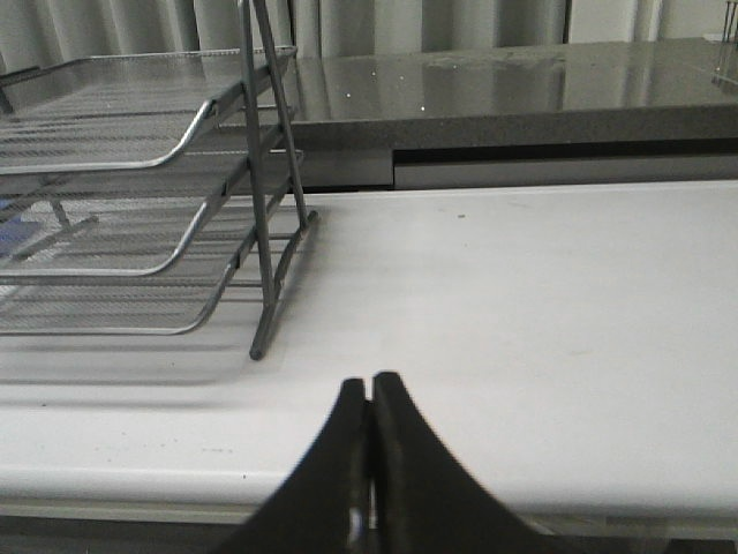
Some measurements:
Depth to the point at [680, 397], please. It's 37.4 cm away.
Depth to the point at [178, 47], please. It's 131.2 cm away.
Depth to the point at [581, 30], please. It's 116.4 cm away.
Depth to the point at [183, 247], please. It's 36.0 cm away.
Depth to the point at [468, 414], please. It's 37.1 cm away.
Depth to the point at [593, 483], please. It's 31.9 cm away.
